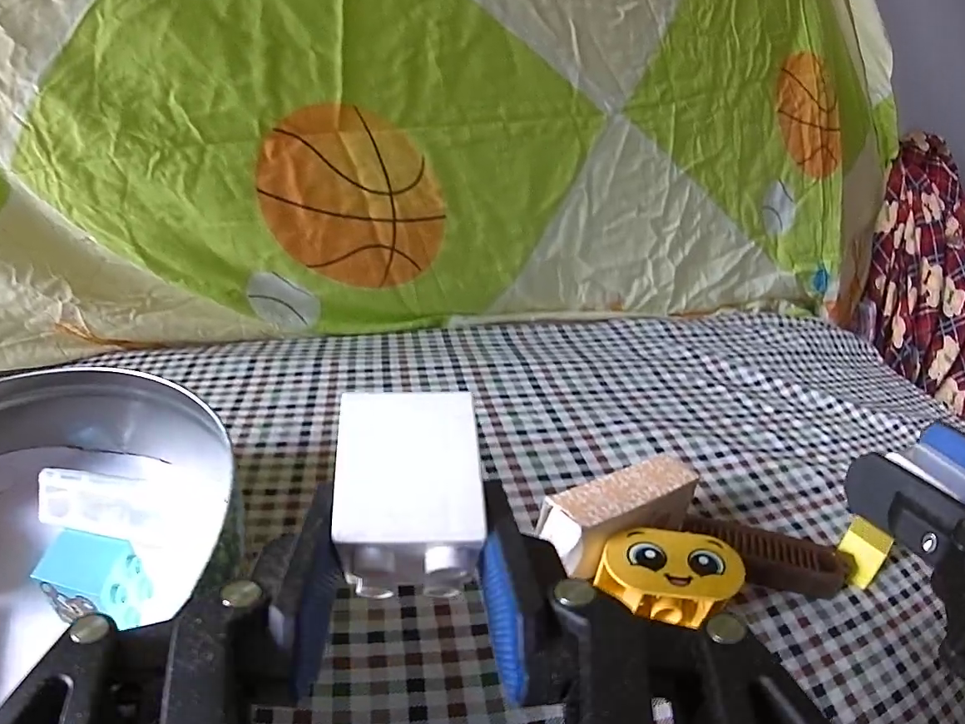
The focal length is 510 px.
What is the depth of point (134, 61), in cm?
30.7
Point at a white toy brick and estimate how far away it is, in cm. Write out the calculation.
Location: (408, 478)
Edge pixels: (407, 392), (408, 585)
Apparent span = √((408 - 407)² + (585 - 392)²) = 193 px
Real span ≈ 4.4 cm
Depth = focal length × real span / apparent span = 510 × 4.4 / 193 = 11.6 cm
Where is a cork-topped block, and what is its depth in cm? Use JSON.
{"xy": [618, 508], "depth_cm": 18.9}
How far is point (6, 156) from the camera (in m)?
0.318
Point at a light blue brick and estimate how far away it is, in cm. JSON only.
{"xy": [98, 574], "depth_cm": 15.8}
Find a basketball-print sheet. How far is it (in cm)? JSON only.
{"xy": [339, 50], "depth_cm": 33.7}
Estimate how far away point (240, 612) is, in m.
0.072
